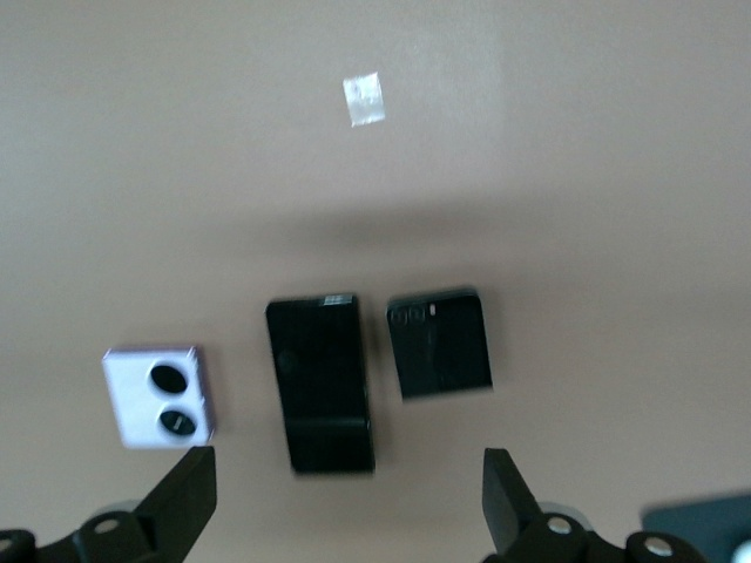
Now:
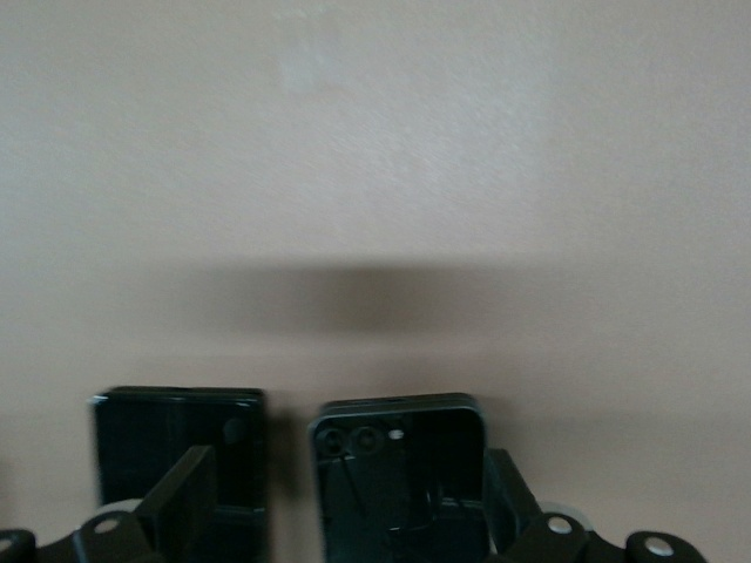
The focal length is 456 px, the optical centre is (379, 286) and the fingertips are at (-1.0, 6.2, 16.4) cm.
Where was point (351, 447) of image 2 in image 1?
[408, 320]
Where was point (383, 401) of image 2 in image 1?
[421, 295]
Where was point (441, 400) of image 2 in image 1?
[456, 291]
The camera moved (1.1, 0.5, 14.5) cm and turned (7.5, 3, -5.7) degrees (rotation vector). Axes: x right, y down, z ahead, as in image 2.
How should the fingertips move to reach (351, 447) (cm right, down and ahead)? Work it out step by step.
In image 1: (408, 320)
Lens distortion: small
With the camera's turn undone = (408, 320) rotated by (-7.5, -3, 5.7) degrees = (378, 382)
Disparity in y = 382 − 447 = -65 px
Pixels from centre = 382 − 286 = 96 px
Depth = (focal length × move down − pixels from centre × move ahead) ÷ disparity = (456 × 0.5 − 96 × 14.5) ÷ (-65) = (228 − 1392) ÷ (-65) = -1164 ÷ (-65) = 17.9 cm
Right of the camera = (x − centre x) × depth ÷ focal length = (351 − 379) × 17.9 ÷ 456 = -1.1 cm
Down from the camera = (y − centre y) × depth ÷ focal length = (447 − 286) × 17.9 ÷ 456 = 6.3 cm
From the fingertips = (right, down, depth) − fingertips = (-1.1, 6.3, 17.9) − (-1.0, 6.2, 16.4) = (-0.1, 0.1, 1.5) cm
Between the fingers? maybe
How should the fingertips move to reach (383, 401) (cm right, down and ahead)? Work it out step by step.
In image 1: (421, 295)
Lens distortion: small
With the camera's turn undone = (421, 295) rotated by (-7.5, -3, 5.7) degrees = (393, 358)
Disparity in y = 358 − 401 = -43 px
Pixels from centre = 358 − 286 = 72 px
Depth = (focal length × move down − pixels from centre × move ahead) ÷ disparity = (456 × 0.5 − 72 × 14.5) ÷ (-43) = (228 − 1044) ÷ (-43) = -816 ÷ (-43) = 19.0 cm
Right of the camera = (x − centre x) × depth ÷ focal length = (383 − 379) × 19.0 ÷ 456 = 0.2 cm
Down from the camera = (y − centre y) × depth ÷ focal length = (401 − 286) × 19.0 ÷ 456 = 4.8 cm
From the fingertips = (right, down, depth) − fingertips = (0.2, 4.8, 19.0) − (-1.0, 6.2, 16.4) = (1.2, -1.4, 2.6) cm
Between the fingers? no
